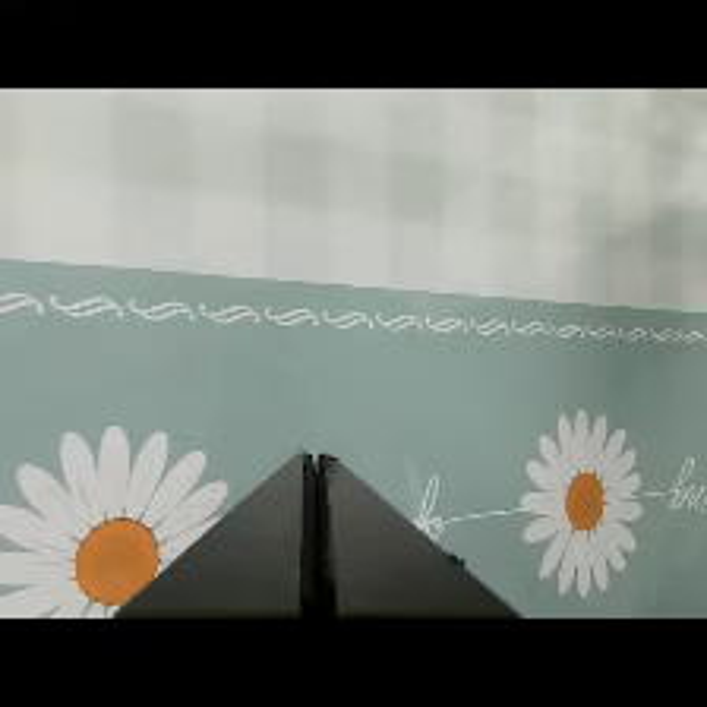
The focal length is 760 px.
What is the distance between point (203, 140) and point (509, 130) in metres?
0.209

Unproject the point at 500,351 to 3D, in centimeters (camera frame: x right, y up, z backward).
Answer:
(10.5, 0.9, -46.6)

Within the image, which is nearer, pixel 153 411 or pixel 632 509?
pixel 153 411

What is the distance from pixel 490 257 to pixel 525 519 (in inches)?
6.44

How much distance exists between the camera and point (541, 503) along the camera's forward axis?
1.570 ft

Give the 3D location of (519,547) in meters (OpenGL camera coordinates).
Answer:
(0.117, -0.112, -0.467)

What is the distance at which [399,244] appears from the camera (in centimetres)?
42.8

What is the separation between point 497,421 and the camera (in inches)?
18.18

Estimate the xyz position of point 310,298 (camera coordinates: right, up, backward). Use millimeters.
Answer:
(-10, 35, -396)

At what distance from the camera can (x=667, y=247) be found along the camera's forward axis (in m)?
0.557

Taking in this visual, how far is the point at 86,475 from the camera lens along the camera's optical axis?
1.087 ft

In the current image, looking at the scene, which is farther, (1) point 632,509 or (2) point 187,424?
(1) point 632,509

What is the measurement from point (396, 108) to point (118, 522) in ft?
0.881

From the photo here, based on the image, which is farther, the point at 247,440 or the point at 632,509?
the point at 632,509

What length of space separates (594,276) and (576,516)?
161mm

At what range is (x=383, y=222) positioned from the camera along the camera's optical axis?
1.386 ft

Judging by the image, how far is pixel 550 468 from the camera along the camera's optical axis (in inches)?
19.07

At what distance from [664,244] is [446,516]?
10.88 inches

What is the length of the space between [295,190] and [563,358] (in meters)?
0.216

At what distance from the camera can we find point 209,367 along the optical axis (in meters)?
0.365

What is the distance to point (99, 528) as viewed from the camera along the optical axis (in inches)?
13.10
